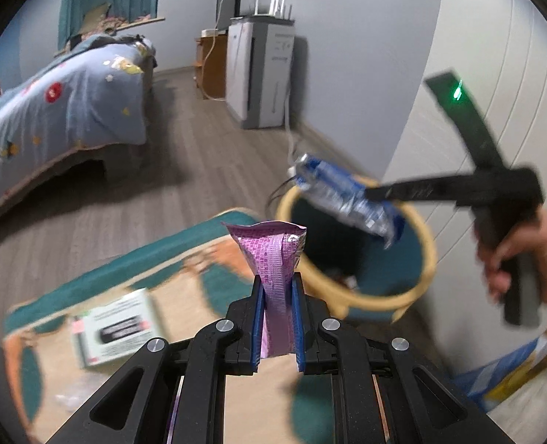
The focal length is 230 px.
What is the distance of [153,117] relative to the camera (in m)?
1.190

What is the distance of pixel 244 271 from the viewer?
27.6cm

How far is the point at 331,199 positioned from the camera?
24.1cm

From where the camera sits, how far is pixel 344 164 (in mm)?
874

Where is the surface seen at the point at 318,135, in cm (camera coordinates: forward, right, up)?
(98.2, 20.5, 40.3)

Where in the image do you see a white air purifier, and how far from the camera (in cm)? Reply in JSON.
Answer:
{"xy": [264, 79], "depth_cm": 92.9}

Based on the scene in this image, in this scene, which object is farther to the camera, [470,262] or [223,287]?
[470,262]

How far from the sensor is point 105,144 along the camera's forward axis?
1.878 feet

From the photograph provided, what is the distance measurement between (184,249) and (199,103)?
1.472 metres

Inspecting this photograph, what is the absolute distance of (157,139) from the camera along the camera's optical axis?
0.980 meters

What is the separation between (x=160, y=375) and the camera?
49 millimetres

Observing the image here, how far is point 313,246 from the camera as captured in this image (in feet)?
1.550

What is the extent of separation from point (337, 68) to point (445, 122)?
1.935 feet

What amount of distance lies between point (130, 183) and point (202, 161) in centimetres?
30.8

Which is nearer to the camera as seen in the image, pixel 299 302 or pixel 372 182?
pixel 299 302

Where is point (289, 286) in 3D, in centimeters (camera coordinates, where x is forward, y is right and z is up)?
(11.5, 0.8, -3.4)

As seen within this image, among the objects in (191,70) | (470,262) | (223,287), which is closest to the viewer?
(223,287)

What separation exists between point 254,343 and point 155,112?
1.635 meters
